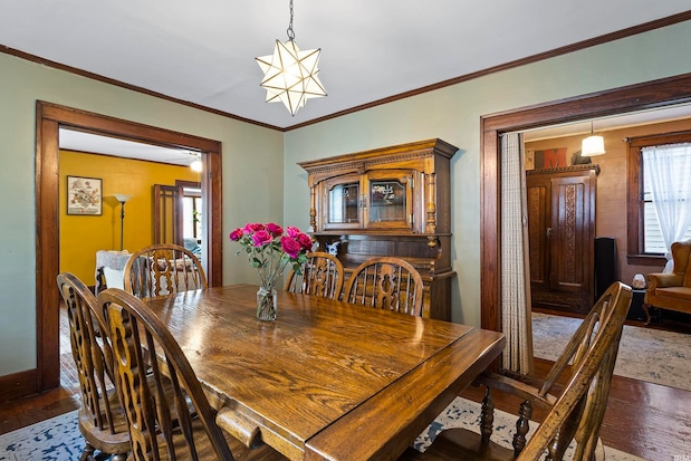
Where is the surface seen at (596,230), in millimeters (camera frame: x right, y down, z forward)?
(3538, -1, 4929)

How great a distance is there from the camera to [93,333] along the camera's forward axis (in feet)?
3.45

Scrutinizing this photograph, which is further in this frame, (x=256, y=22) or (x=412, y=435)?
(x=256, y=22)

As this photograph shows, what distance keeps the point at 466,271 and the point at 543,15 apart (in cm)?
181

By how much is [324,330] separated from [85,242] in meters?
6.06

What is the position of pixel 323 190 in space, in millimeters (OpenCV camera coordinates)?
(-225, -403, 3485)

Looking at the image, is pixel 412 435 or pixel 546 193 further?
pixel 546 193

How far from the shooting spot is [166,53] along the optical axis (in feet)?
8.07

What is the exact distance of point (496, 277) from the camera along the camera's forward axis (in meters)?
2.70

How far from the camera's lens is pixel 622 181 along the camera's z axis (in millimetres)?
4764

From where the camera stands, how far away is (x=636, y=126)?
4648mm

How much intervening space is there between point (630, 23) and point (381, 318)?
2365 mm

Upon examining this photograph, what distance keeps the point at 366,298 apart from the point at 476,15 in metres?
1.85

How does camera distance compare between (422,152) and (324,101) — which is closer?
(422,152)

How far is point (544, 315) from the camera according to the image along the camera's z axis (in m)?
4.73

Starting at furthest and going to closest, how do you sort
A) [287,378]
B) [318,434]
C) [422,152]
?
[422,152], [287,378], [318,434]

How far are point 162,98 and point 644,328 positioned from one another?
225 inches

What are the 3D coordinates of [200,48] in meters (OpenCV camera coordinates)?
(-1.01, -1.26, 2.40)

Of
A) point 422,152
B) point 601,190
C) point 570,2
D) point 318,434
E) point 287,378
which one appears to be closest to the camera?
point 318,434

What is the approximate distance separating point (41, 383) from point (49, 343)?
0.28 m

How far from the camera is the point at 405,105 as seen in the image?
10.5 feet

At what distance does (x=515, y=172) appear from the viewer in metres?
2.71

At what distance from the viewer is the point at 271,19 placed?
6.81ft
